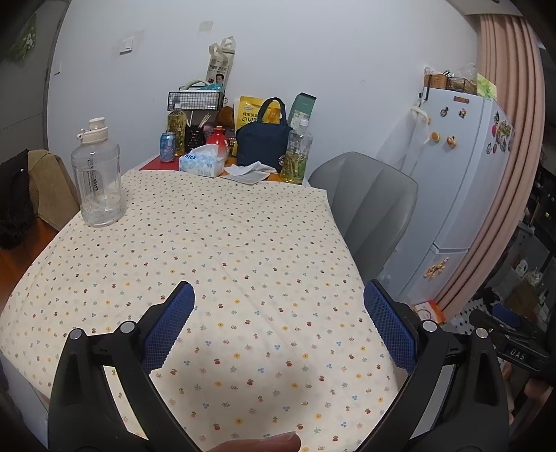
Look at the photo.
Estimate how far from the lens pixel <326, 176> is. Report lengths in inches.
34.7 in
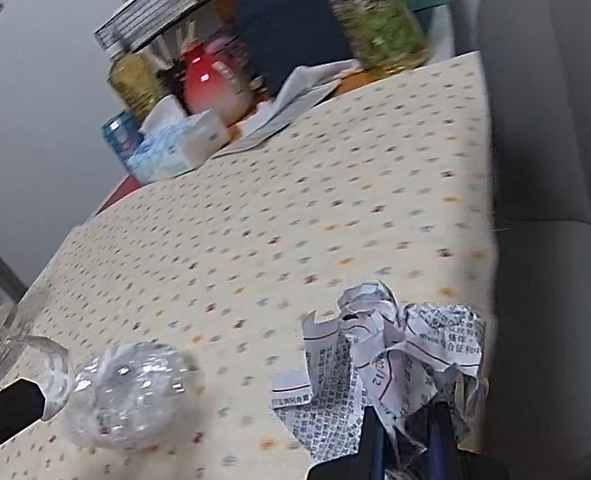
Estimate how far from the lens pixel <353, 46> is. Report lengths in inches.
23.5 in
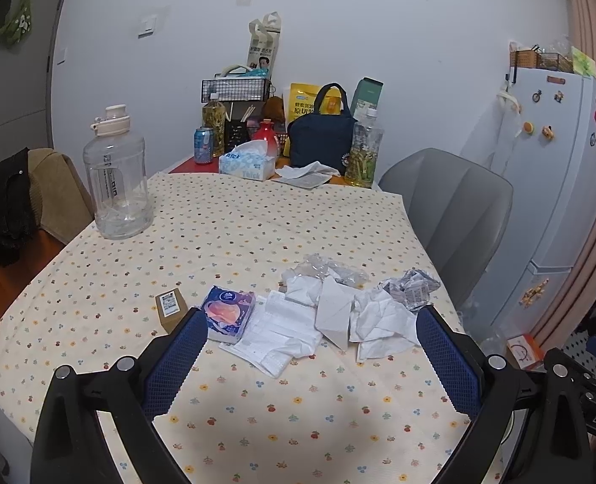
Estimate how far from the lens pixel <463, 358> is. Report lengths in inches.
2.6 in
